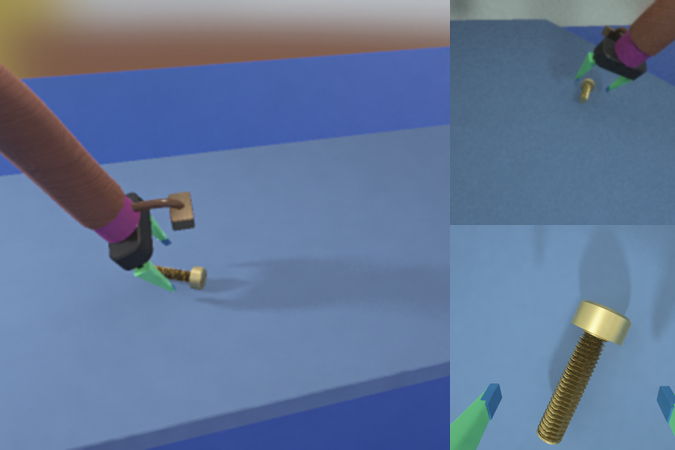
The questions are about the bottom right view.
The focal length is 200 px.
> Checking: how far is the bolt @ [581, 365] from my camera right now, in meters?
0.133 m
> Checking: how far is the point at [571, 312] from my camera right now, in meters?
0.168 m
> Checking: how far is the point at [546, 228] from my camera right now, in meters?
0.190 m
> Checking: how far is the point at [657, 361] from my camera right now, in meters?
0.134 m
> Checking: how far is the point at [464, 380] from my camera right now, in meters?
0.215 m
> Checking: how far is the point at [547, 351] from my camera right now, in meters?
0.174 m
